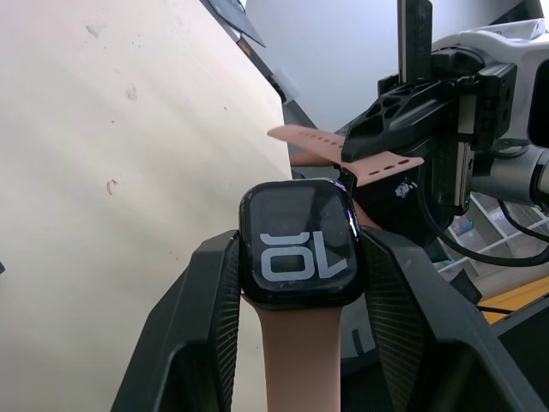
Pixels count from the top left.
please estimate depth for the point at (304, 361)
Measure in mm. 92 mm
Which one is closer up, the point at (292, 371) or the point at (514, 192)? The point at (292, 371)
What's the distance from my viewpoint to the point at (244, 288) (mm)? 90 mm
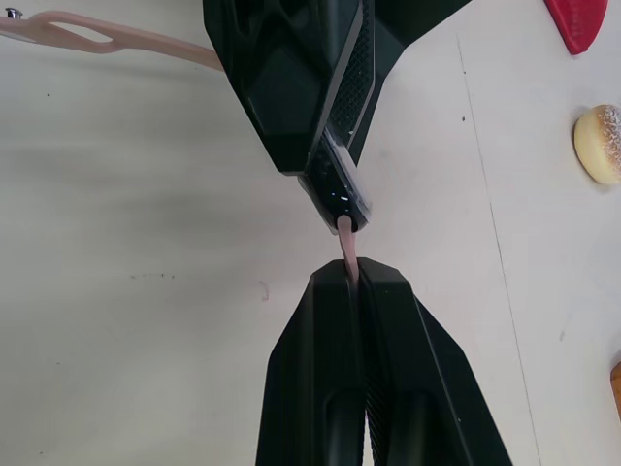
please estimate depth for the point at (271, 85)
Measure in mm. 77 mm
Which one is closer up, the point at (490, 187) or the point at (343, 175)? The point at (343, 175)
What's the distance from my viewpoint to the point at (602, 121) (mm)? 371 mm
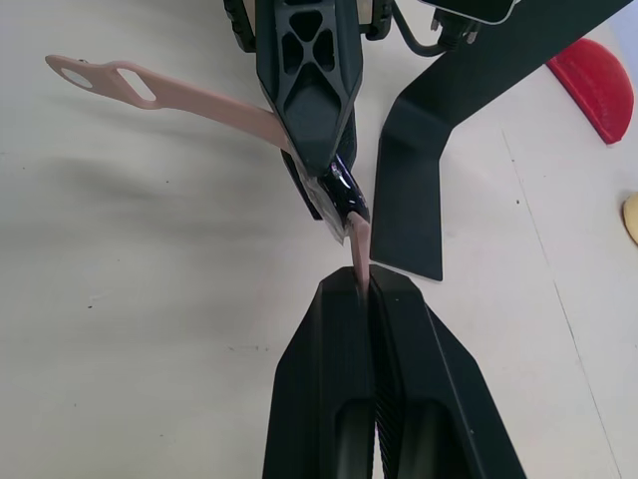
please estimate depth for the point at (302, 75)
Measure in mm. 92 mm
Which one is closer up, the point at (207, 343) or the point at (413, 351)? The point at (413, 351)
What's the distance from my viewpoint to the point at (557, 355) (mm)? 261 mm
